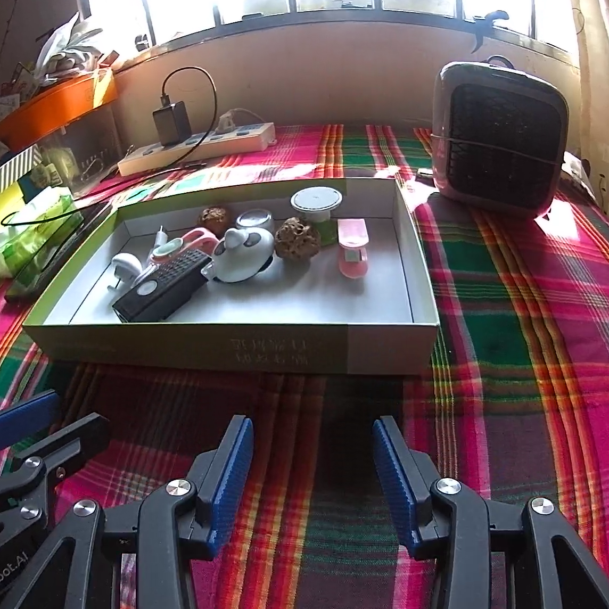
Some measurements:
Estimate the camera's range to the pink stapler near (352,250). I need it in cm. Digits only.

17.9

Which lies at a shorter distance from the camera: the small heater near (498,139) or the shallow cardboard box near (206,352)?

shallow cardboard box

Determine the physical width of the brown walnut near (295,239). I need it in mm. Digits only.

29

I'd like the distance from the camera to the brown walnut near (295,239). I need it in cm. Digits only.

19.1

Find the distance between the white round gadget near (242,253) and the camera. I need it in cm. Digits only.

19.4

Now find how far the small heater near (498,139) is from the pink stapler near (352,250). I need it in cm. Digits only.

16.2

